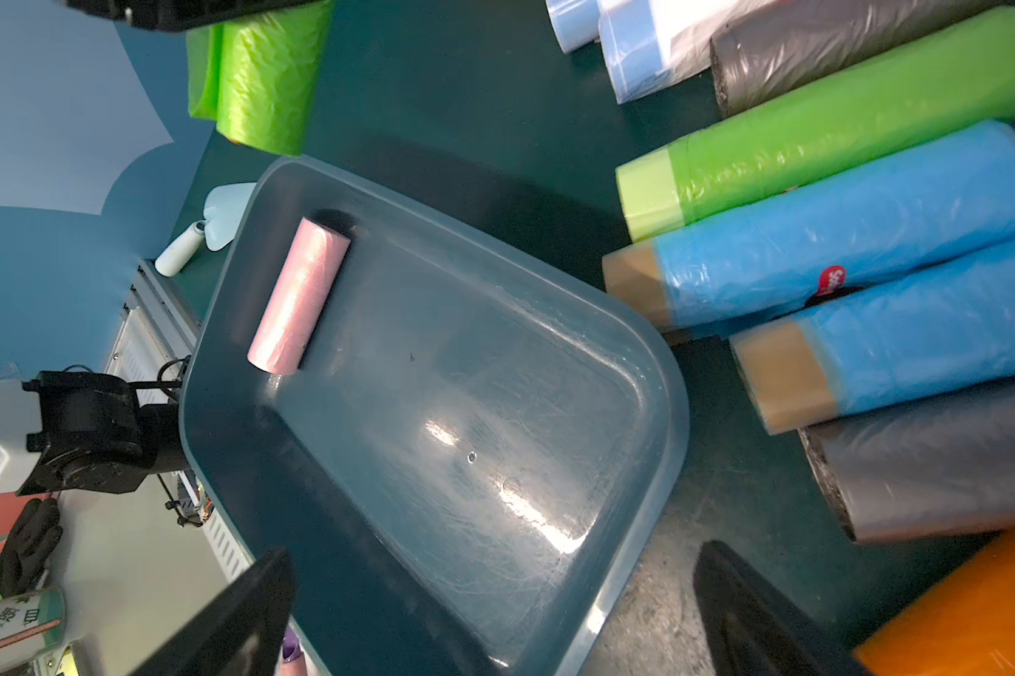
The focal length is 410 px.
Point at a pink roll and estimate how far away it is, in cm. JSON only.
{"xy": [317, 246], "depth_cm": 33.6}
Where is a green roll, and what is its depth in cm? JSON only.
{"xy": [794, 153], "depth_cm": 18.1}
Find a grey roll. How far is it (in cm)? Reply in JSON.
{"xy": [948, 463], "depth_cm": 14.5}
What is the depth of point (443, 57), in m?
0.340
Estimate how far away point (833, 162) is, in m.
0.177
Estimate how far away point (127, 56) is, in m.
0.469
